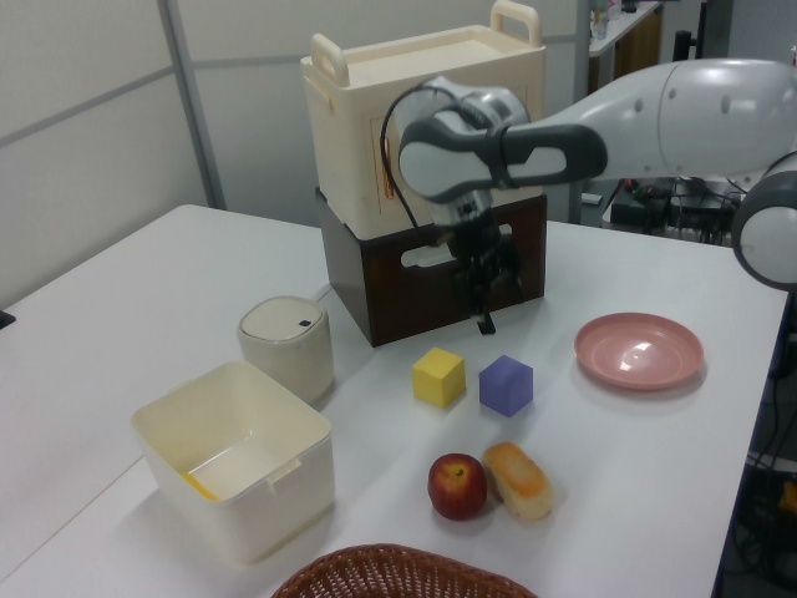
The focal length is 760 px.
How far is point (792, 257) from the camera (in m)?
0.613
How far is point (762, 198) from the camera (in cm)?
62.6
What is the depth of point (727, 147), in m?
0.675
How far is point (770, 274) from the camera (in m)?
0.637
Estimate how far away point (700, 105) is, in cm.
67.8
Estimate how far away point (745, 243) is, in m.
0.642
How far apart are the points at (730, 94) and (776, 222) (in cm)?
12.8
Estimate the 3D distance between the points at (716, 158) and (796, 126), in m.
0.068
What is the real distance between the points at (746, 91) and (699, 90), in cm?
4.1
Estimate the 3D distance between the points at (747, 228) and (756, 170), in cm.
9.0
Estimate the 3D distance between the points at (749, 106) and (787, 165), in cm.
6.0
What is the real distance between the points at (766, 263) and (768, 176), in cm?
8.1
